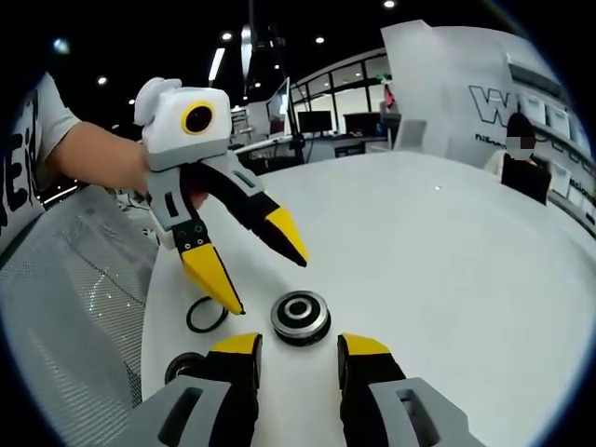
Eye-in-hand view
Of the spot at (147, 310) and the spot at (370, 231), the one with the larger depth is the spot at (370, 231).
The picture puts the spot at (318, 289) at a depth of 0.176 meters.
From the viewpoint of this photo, the spot at (215, 242) is 0.276 meters away.
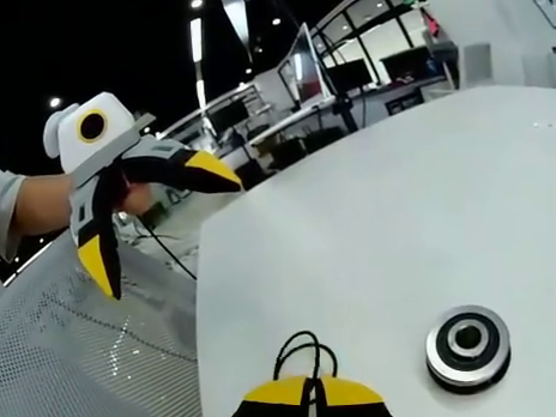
Of the spot at (106, 291) and the spot at (409, 257), the one with the larger depth is the spot at (409, 257).
The picture puts the spot at (280, 96) at a depth of 4.362 meters.
From the viewpoint of this photo, the spot at (495, 158) is 0.218 meters away.
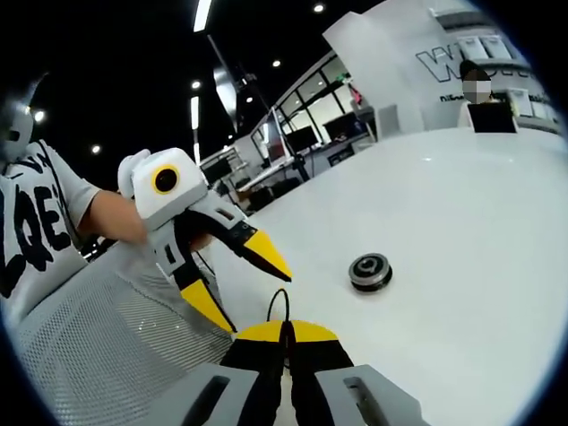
Of the spot at (383, 120) and the spot at (245, 134), the one with the larger depth is the spot at (245, 134).
The picture puts the spot at (304, 103) at a depth of 3.558 meters.
From the viewpoint of this photo, the spot at (359, 162) is 0.654 meters away.
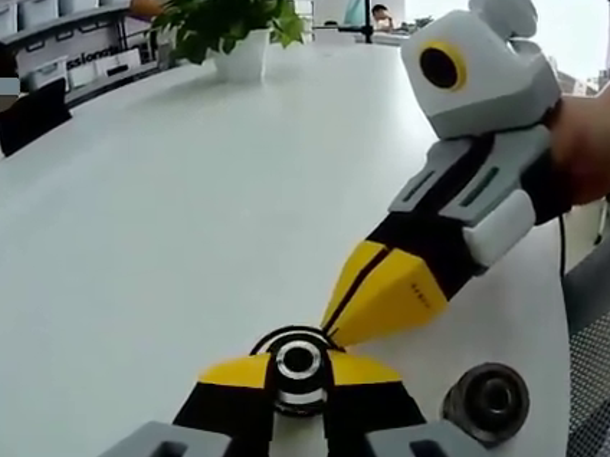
Of the spot at (445, 385) and the spot at (249, 375), the one with the larger depth is the spot at (445, 385).
The picture puts the spot at (111, 61) at a depth of 1.808 meters.
From the viewpoint of this photo, the spot at (84, 124) is 0.544 meters away.
